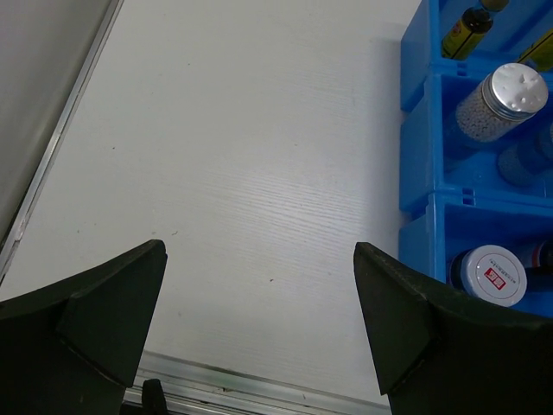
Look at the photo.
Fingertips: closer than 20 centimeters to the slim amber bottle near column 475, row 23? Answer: no
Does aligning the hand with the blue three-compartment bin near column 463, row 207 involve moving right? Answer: yes
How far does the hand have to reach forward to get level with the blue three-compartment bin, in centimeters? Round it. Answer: 13 centimeters
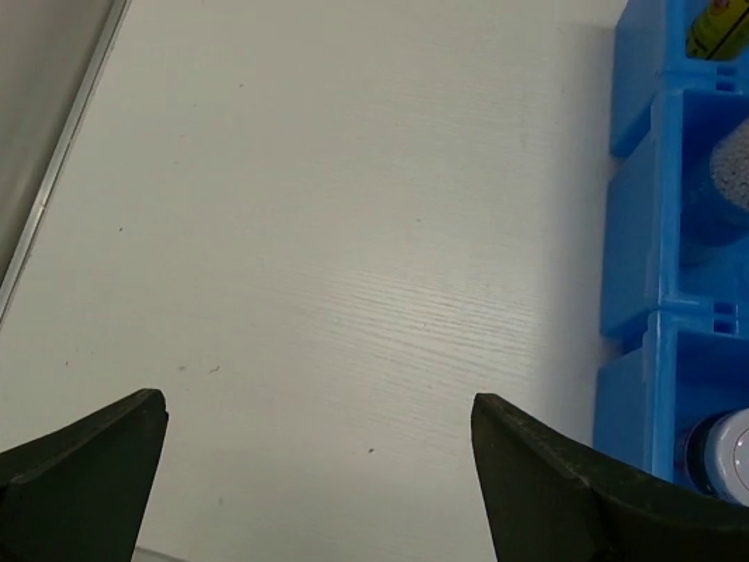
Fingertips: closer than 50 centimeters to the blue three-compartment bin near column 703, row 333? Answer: yes
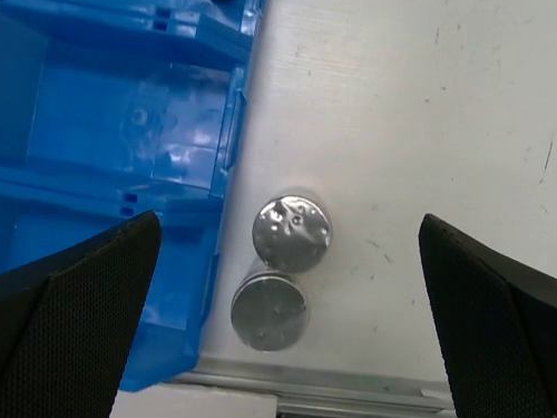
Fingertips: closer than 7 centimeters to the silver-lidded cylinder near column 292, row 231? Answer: no
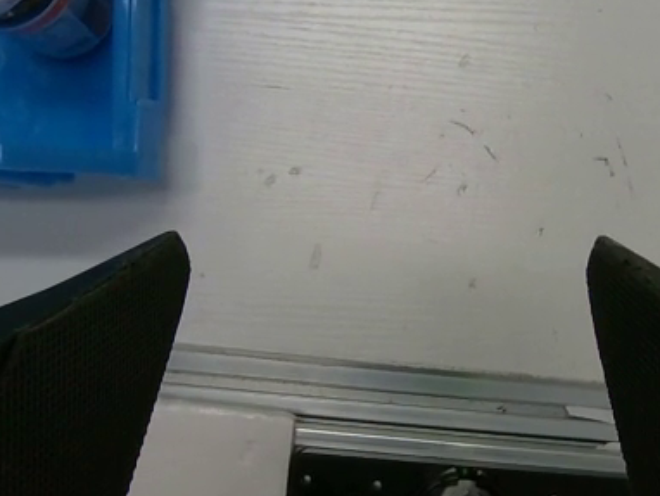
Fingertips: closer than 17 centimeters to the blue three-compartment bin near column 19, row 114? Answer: no
